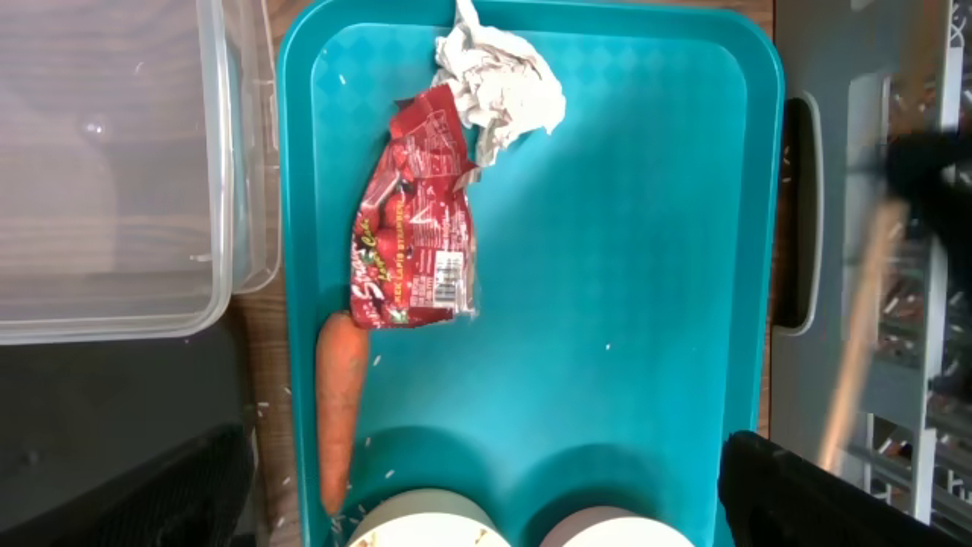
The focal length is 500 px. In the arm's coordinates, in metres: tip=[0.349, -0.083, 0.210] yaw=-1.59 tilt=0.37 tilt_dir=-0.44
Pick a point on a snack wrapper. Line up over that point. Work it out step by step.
Snack wrapper: pixel (413, 240)
Going straight down, the gripper lands at: (433, 293)
Gap right in the picture ≈ -0.012 m
Gap up in the picture ≈ 0.031 m
Picture right, in the arm's axes = (cos(yaw), sin(yaw)) = (cos(-1.59), sin(-1.59)) = (-0.019, -1.000)
Picture up, in the arm's axes = (-sin(yaw), cos(yaw)) = (1.000, -0.019)
Move = gap right × picture right + gap up × picture up = -0.012 × (-0.019, -1.000) + 0.031 × (1.000, -0.019) = (0.031, 0.011) m
New position = tip + move = (0.349, -0.083) + (0.031, 0.011) = (0.380, -0.072) m
Distance to move = √(0.031² + 0.011²) = 0.033 m
Already lined up (within 0.02 m)? 0.033 ≥ 0.02, so no
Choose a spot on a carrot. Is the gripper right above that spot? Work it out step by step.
Carrot: pixel (342, 339)
Going straight down, the gripper lands at: (433, 293)
Gap right in the picture ≈ -0.052 m
Gap up in the picture ≈ -0.025 m
Picture right, in the arm's axes = (cos(yaw), sin(yaw)) = (cos(-1.59), sin(-1.59)) = (-0.019, -1.000)
Picture up, in the arm's axes = (-sin(yaw), cos(yaw)) = (1.000, -0.019)
Move = gap right × picture right + gap up × picture up = -0.052 × (-0.019, -1.000) + (-0.025) × (1.000, -0.019) = (-0.024, 0.052) m
New position = tip + move = (0.349, -0.083) + (-0.024, 0.052) = (0.325, -0.031) m
Distance to move = √((-0.024)² + 0.052²) = 0.057 m
Lined up (within 0.02 m)? 0.057 ≥ 0.02, so no
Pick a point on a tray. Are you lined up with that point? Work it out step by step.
Tray: pixel (552, 407)
Going straight down, the gripper lands at: (433, 293)
Gap right in the picture ≈ 0.079 m
Gap up in the picture ≈ -0.083 m
Picture right, in the arm's axes = (cos(yaw), sin(yaw)) = (cos(-1.59), sin(-1.59)) = (-0.019, -1.000)
Picture up, in the arm's axes = (-sin(yaw), cos(yaw)) = (1.000, -0.019)
Move = gap right × picture right + gap up × picture up = 0.079 × (-0.019, -1.000) + (-0.083) × (1.000, -0.019) = (-0.085, -0.077) m
New position = tip + move = (0.349, -0.083) + (-0.085, -0.077) = (0.264, -0.160) m
Distance to move = √((-0.085)² + (-0.077)²) = 0.115 m
Lined up (within 0.02 m)? 0.115 ≥ 0.02, so no
